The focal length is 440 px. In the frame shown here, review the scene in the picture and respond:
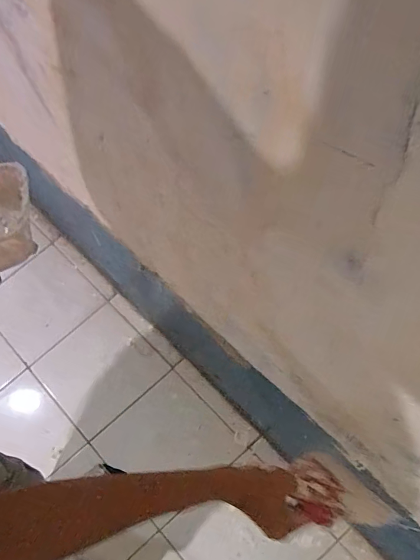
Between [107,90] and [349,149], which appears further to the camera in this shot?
[107,90]

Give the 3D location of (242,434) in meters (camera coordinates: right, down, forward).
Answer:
(0.085, 0.407, 1.074)

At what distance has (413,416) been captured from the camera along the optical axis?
362mm

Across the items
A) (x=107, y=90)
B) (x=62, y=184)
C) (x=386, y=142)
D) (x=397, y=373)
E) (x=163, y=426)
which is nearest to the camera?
(x=386, y=142)

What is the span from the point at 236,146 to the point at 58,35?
0.803 feet

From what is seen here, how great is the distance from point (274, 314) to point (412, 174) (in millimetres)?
258

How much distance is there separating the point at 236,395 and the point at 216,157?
86.3 centimetres

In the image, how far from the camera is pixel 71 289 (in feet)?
4.688

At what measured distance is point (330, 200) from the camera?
29.1cm

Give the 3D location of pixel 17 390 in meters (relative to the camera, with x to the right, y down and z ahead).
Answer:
(-0.578, 0.342, 1.269)

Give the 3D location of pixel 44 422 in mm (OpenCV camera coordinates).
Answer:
(-480, 419, 1203)

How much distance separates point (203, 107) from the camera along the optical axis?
1.138ft

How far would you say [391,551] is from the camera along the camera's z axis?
87.6 cm

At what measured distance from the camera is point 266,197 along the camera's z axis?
347 millimetres

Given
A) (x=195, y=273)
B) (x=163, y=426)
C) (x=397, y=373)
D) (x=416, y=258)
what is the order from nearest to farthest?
(x=416, y=258) → (x=397, y=373) → (x=195, y=273) → (x=163, y=426)

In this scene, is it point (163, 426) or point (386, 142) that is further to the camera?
point (163, 426)

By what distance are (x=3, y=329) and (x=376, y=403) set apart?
4.100ft

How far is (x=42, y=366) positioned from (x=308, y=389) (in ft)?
3.266

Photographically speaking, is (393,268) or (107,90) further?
(107,90)

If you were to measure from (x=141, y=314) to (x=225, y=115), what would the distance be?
1.040m

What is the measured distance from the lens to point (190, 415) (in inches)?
44.55

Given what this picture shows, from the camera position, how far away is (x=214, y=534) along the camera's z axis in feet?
3.159

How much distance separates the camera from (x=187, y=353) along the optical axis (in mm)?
1232
